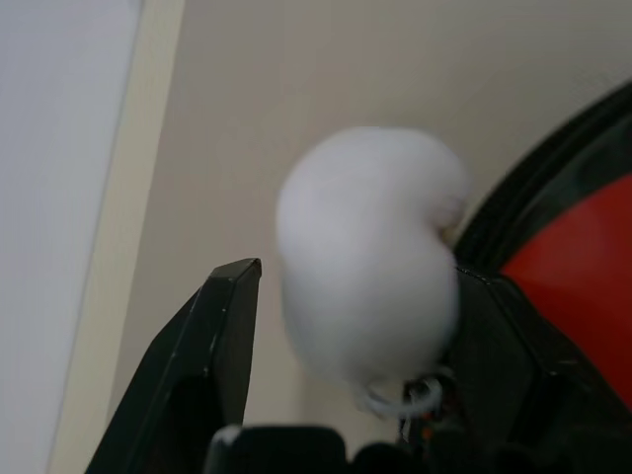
The camera's distance to pixel [355, 179] comes out to 85 millimeters.
The camera's distance to the white fluffy charm seen at [365, 256] comes out to 78 millimeters.
The camera's distance to pixel [300, 243] comes out to 83 millimeters.
The camera's distance to pixel [415, 382] comes out to 86 millimeters.
The camera's distance to pixel [160, 348] comes out to 65 millimeters.
The camera's distance to pixel [512, 239] comes out to 87 millimeters.
